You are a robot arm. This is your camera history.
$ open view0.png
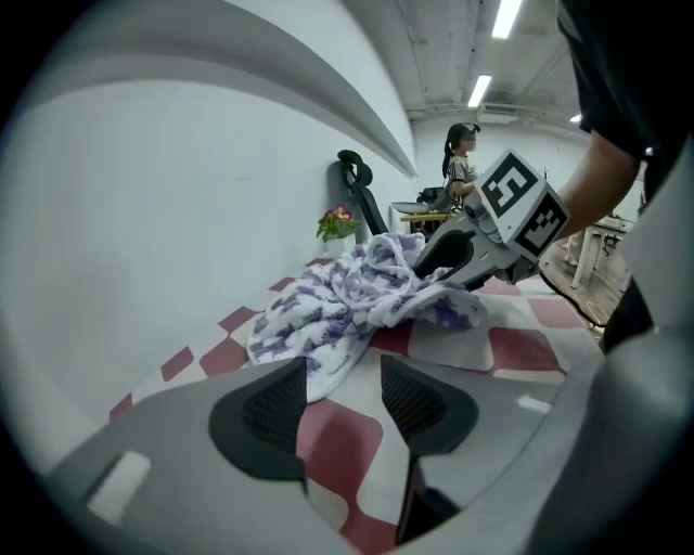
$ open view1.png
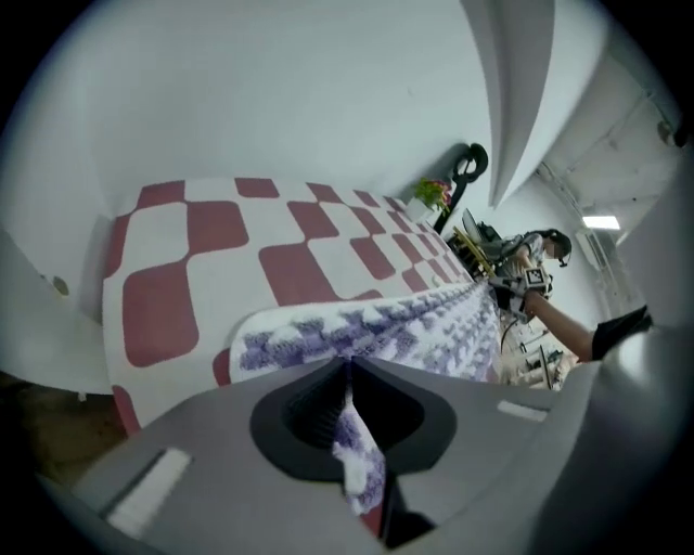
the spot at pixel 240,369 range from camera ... 11.1 centimetres.
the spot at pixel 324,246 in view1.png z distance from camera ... 22.4 centimetres.
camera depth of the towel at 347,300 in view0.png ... 20.9 centimetres.
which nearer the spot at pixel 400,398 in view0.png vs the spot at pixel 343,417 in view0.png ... The spot at pixel 400,398 in view0.png.
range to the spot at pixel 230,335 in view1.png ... 11.1 centimetres.
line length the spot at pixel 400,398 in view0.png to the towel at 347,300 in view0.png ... 14.4 centimetres.
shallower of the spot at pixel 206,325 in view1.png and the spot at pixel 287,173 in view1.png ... The spot at pixel 206,325 in view1.png.
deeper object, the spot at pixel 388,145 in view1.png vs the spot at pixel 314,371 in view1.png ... The spot at pixel 388,145 in view1.png.
